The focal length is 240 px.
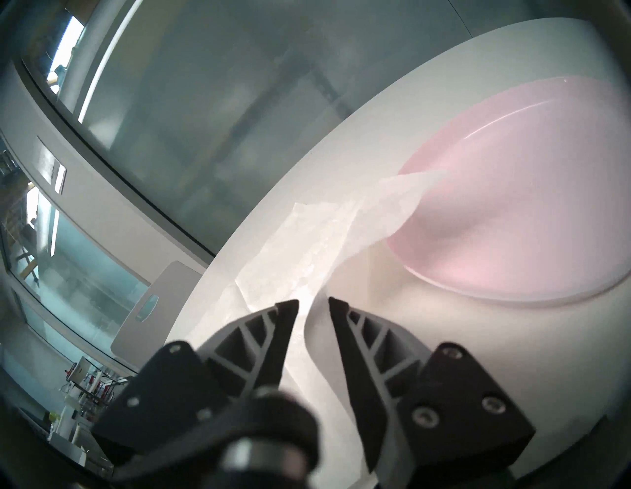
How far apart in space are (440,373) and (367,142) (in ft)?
1.23

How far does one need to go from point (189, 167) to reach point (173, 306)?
0.57 metres

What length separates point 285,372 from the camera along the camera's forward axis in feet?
0.52

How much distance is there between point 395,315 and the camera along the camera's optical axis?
132mm

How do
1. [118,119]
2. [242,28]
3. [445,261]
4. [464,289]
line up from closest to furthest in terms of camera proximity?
[464,289], [445,261], [242,28], [118,119]

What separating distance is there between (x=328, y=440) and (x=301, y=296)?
0.385ft

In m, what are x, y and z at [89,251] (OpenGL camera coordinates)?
(-1.500, -0.082, -1.383)

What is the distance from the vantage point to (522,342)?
0.257 feet

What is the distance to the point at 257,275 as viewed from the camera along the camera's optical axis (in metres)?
0.32

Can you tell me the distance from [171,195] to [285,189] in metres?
0.75

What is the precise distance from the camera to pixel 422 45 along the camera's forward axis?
59.5 centimetres

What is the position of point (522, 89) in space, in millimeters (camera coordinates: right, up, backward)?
(161, 115, -146)

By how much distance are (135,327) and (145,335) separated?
0.04m

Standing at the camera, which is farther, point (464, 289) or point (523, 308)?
point (464, 289)

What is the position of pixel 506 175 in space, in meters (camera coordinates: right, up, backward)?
(0.124, 0.041, -0.137)

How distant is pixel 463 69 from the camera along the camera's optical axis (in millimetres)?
314

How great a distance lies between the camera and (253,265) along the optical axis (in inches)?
14.15

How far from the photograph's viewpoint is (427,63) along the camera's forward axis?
488 mm

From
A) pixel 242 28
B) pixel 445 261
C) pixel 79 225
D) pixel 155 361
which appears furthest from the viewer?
pixel 79 225

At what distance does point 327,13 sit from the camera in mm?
580

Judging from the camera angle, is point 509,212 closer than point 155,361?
No

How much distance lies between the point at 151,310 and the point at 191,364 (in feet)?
3.41

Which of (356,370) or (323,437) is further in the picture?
(323,437)
